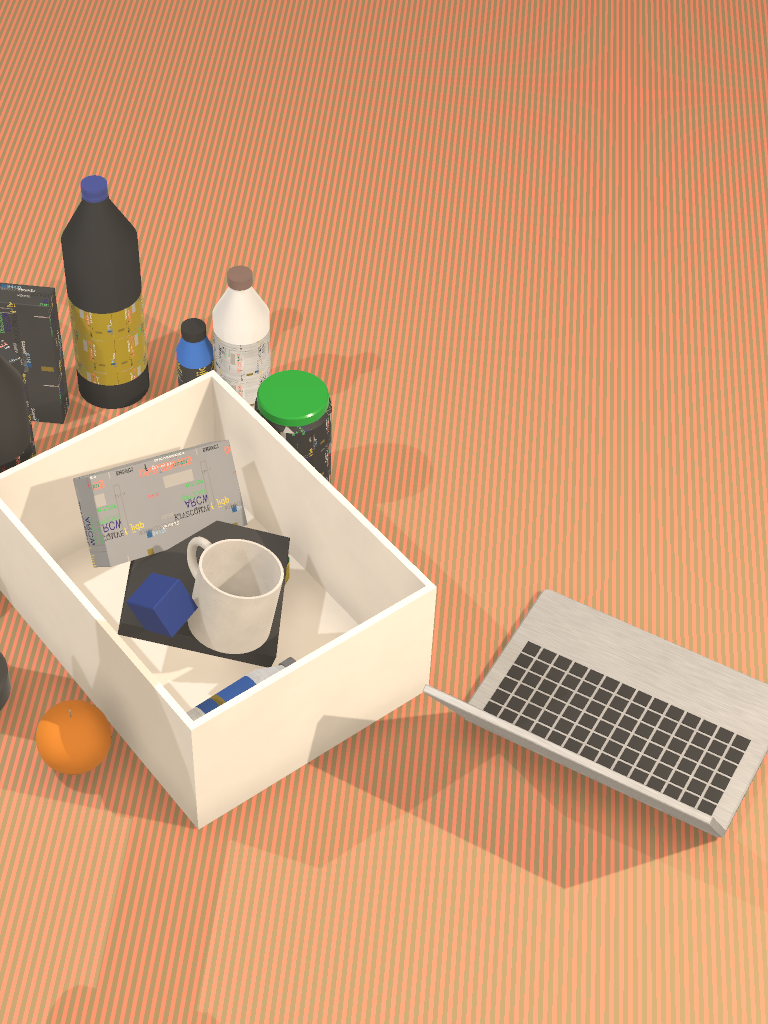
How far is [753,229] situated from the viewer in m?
2.585

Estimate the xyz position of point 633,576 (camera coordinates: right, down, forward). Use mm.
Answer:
(286, 74, 2146)

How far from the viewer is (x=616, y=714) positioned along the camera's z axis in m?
1.995

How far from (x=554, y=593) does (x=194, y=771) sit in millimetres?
501

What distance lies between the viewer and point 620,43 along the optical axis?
2.886 m

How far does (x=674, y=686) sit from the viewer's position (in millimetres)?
2025

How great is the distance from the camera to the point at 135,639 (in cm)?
205.6

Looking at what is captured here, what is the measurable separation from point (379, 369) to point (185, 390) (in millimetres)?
356

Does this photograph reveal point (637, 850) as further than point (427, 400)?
No

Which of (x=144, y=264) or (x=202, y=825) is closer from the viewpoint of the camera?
(x=202, y=825)

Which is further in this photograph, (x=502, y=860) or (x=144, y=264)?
(x=144, y=264)

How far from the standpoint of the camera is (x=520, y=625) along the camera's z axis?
207.6 cm

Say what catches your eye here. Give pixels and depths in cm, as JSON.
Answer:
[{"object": "mug", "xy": [236, 576], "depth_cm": 199.2}, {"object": "box", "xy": [158, 502], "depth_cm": 201.9}]

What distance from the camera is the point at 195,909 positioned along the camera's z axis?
1.834 m

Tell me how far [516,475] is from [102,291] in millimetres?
536

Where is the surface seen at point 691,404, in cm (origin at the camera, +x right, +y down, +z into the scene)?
(38.5, -13.5, 234.3)

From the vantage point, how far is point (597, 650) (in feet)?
6.743

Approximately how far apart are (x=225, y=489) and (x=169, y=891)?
1.515 feet
